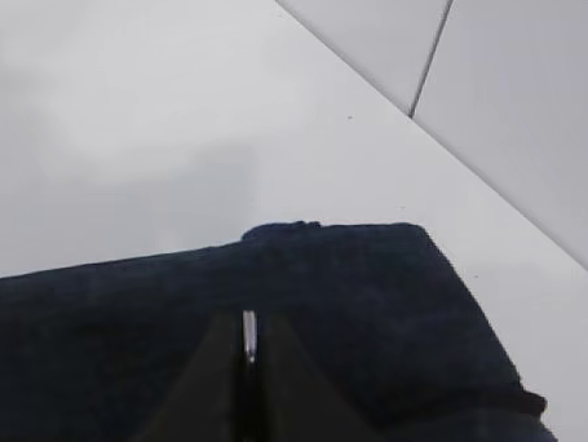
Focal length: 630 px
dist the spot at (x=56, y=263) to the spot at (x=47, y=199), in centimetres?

5.2 cm

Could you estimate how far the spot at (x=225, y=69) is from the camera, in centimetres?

49.8 cm

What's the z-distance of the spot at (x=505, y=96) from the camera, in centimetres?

37.8 cm

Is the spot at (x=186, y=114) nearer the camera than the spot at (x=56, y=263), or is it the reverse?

the spot at (x=56, y=263)

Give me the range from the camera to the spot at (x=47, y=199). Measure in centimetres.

40.6 cm

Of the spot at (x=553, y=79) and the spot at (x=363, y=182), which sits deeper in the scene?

the spot at (x=363, y=182)

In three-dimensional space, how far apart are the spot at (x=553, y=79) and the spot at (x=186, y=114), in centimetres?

24.5 cm

